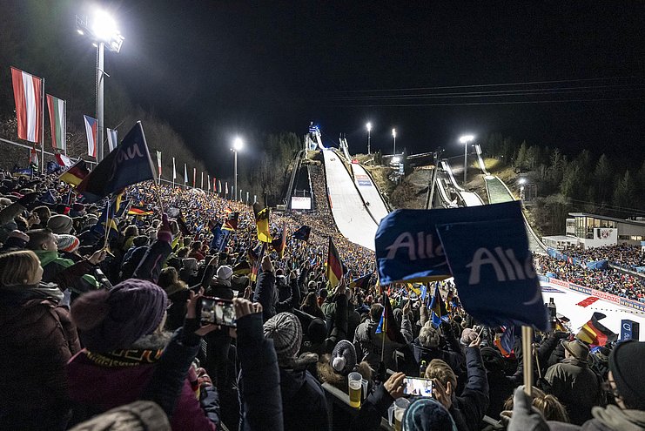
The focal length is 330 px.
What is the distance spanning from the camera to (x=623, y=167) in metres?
64.9

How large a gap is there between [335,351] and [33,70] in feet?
153

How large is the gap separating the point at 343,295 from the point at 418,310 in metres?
5.65

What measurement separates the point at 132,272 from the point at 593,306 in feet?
89.1

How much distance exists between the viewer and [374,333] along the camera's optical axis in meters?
4.39

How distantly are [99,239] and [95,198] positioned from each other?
1558 millimetres

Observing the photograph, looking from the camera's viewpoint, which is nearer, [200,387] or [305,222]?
[200,387]

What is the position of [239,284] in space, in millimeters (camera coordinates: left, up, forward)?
(1467, -1220, 5918)

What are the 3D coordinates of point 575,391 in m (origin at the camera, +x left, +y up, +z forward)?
(-2.43, -1.69, 3.20)

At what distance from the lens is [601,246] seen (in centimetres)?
4128

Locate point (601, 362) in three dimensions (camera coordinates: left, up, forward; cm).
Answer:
(-423, -223, 505)

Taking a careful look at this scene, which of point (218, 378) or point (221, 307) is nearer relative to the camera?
point (221, 307)

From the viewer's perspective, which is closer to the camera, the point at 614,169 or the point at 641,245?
the point at 641,245

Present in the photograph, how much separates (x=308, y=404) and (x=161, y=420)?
4.05 ft

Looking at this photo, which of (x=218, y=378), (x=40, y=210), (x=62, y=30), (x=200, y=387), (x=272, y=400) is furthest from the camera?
(x=62, y=30)

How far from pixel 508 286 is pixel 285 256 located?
47.5 ft

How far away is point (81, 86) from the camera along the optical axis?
42.0 metres

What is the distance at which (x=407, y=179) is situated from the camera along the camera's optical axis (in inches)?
2525

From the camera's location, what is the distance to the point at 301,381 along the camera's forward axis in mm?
2059

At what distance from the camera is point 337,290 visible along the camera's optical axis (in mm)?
5449

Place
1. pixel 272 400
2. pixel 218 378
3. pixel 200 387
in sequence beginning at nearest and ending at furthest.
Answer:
pixel 272 400
pixel 200 387
pixel 218 378

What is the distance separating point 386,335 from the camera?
161 inches

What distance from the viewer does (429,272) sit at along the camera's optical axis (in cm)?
269
